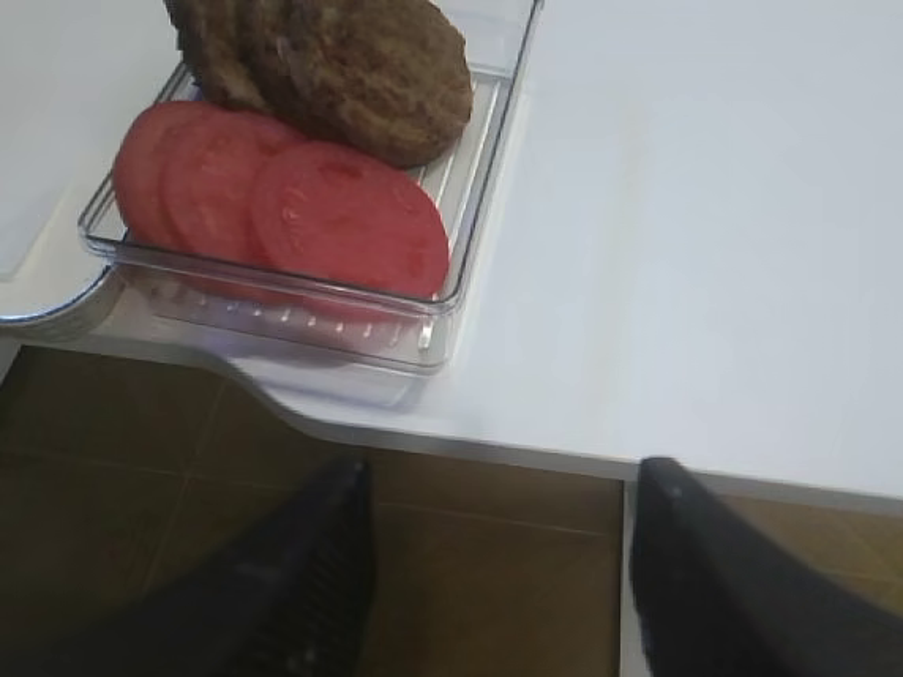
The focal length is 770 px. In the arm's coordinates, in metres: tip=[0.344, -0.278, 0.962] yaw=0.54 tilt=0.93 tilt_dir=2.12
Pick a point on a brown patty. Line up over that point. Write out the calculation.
Brown patty: pixel (376, 67)
Where the gripper would land: (505, 673)
Gap right in the picture ≈ -0.057 m
Gap up in the picture ≈ 0.234 m
Picture right, in the arm's axes = (cos(yaw), sin(yaw)) = (cos(0.54), sin(0.54)) = (0.858, 0.514)
Picture up, in the arm's axes = (-sin(yaw), cos(yaw)) = (-0.514, 0.858)
Move = gap right · picture right + gap up · picture up = -0.057 · (0.858, 0.514) + 0.234 · (-0.514, 0.858) = (-0.169, 0.171) m
New position = tip + move = (0.344, -0.278) + (-0.169, 0.171) = (0.175, -0.107) m
Length of the move = √((-0.169)² + 0.171²) = 0.240 m
Lined up before the move (within 0.02 m)? 0.240 ≥ 0.02, so no
